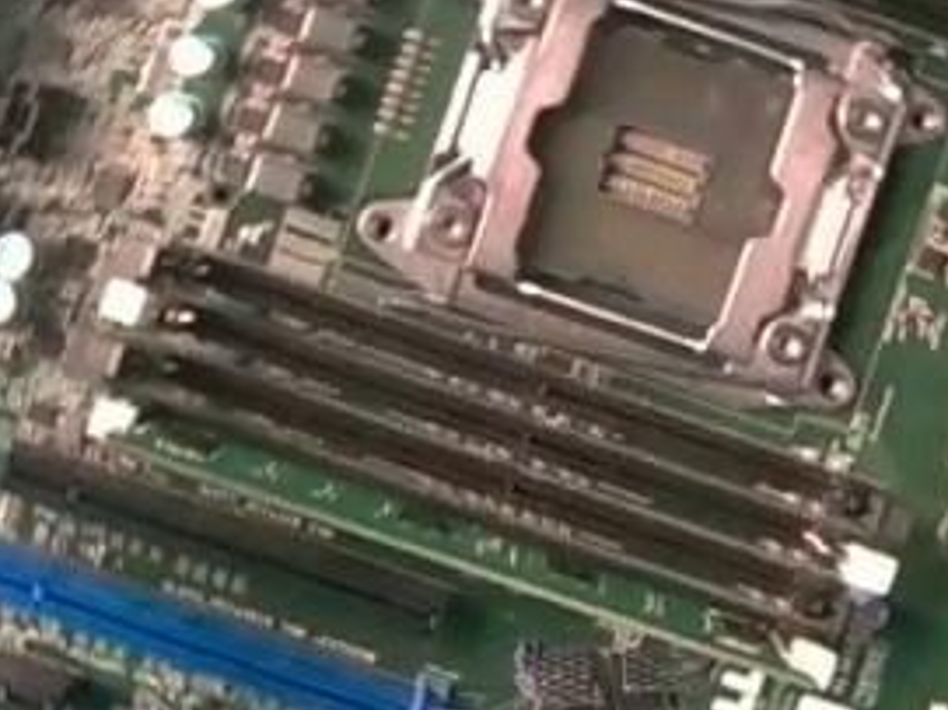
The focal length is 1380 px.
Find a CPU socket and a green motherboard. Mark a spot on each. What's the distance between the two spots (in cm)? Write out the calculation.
CPU socket: pixel (662, 152), depth ≈ 27.4 cm
Green motherboard: pixel (585, 155), depth ≈ 27.2 cm
Difference across the image ≈ 1.5 cm
Depth difference = 27.4 − 27.2 = 0.2 cm
Total distance = √(difference across the image² + depth difference²) = √(1.5² + 0.2²) = 1.5 cm
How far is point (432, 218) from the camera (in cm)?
26.9
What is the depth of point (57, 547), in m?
0.274
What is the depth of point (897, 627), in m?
0.274
